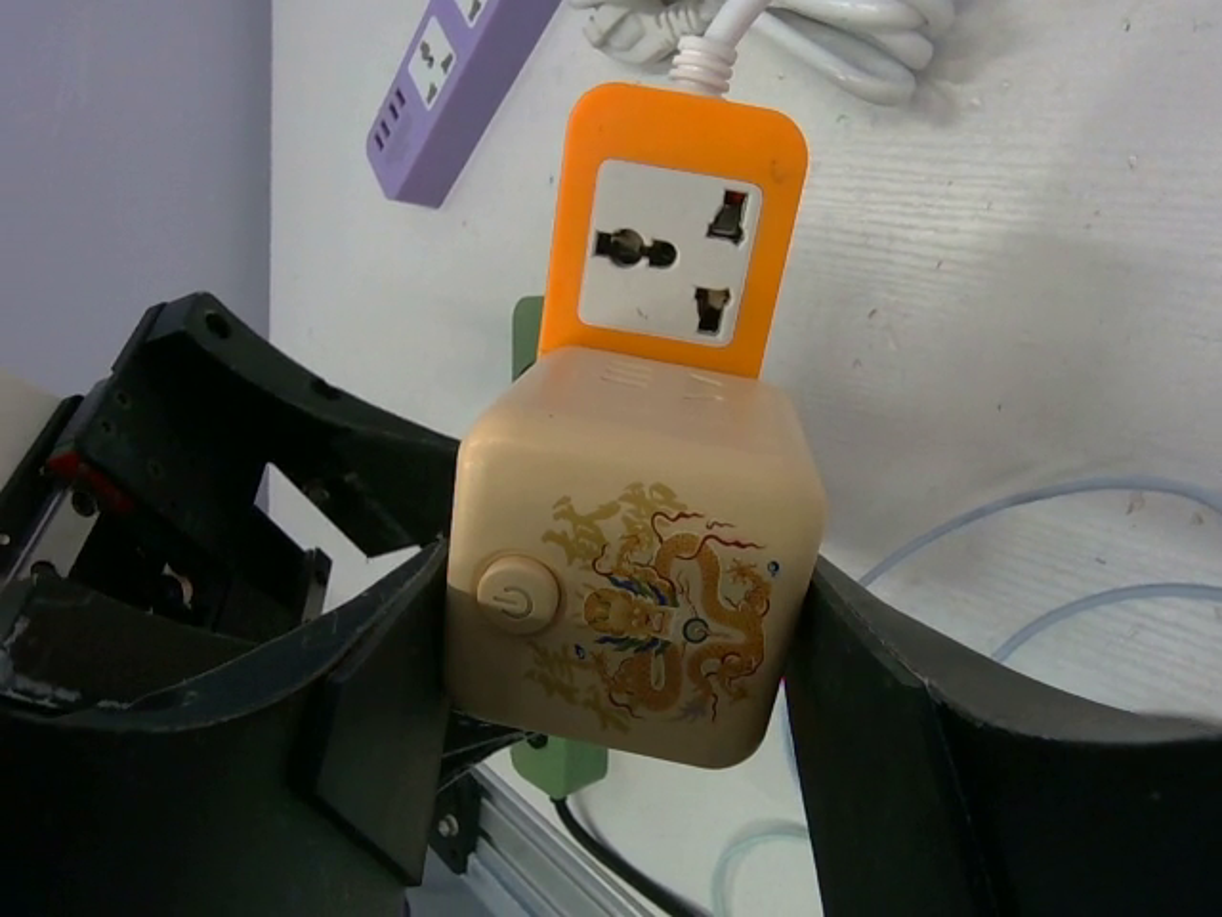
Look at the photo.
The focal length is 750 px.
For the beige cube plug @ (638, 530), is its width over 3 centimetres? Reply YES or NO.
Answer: YES
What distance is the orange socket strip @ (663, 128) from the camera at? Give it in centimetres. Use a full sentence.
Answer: Seen from the camera, the orange socket strip @ (663, 128) lies at a depth of 14.2 centimetres.
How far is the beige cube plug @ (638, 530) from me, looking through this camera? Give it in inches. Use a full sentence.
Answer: In this image, the depth of the beige cube plug @ (638, 530) is roughly 4.3 inches.
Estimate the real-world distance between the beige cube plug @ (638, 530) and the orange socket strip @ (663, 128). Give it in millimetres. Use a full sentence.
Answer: The estimated distance from the orange socket strip @ (663, 128) to the beige cube plug @ (638, 530) is 80 millimetres.
